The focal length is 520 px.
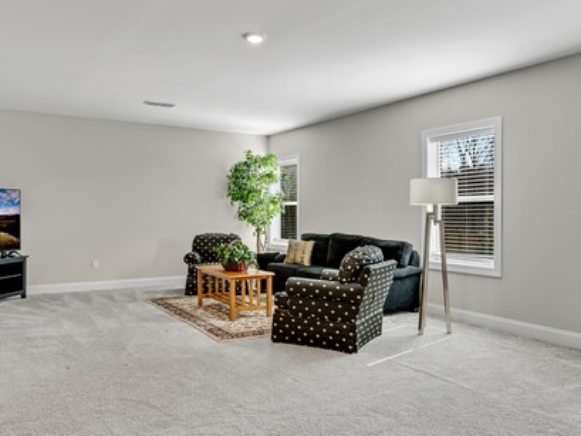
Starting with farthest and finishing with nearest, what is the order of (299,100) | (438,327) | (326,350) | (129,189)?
(129,189) → (299,100) → (438,327) → (326,350)

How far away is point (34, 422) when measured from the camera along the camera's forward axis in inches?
114

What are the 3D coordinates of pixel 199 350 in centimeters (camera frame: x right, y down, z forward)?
(-77, 110, 441)

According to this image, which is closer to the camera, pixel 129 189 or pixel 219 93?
pixel 219 93

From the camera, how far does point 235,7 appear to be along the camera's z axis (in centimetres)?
351

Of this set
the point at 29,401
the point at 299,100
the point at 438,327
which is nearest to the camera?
the point at 29,401

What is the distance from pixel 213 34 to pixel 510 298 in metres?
3.73

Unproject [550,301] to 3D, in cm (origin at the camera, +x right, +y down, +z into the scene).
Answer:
(235, 75, 487)

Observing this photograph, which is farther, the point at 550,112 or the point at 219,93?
the point at 219,93

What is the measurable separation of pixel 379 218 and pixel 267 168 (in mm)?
2298

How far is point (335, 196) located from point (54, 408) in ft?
16.8

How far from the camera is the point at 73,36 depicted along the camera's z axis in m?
4.03

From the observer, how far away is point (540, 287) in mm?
4943

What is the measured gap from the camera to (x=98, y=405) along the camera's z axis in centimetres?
315

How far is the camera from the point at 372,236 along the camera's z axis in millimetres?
6897

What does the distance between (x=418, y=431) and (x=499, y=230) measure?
2.96m

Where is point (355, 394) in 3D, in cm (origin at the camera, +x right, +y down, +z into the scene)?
(42, 113, 344)

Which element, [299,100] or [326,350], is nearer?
[326,350]

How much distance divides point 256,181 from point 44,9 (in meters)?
4.87

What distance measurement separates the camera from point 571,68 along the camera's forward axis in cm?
464

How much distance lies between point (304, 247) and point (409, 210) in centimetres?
155

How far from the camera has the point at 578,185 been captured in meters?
4.64

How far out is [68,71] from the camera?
5.06 metres
